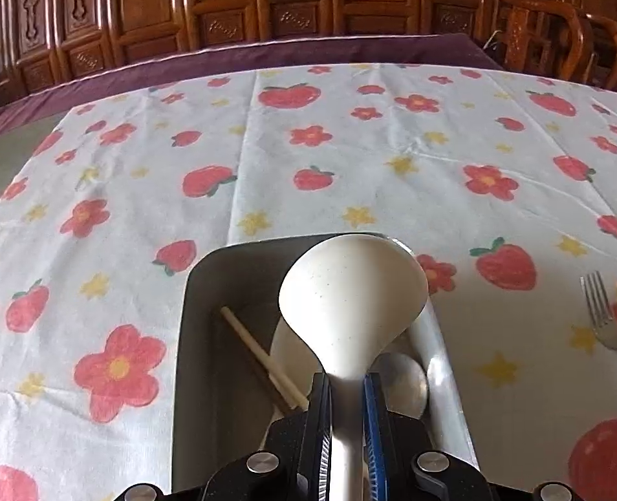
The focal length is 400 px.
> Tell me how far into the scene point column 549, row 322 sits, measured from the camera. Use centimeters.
22.9 centimeters
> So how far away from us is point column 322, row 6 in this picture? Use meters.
1.028 meters
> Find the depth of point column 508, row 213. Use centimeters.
30.7 centimeters
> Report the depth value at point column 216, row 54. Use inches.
39.5 inches
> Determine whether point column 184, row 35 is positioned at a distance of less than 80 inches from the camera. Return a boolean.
true
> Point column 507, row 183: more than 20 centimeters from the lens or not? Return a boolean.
true
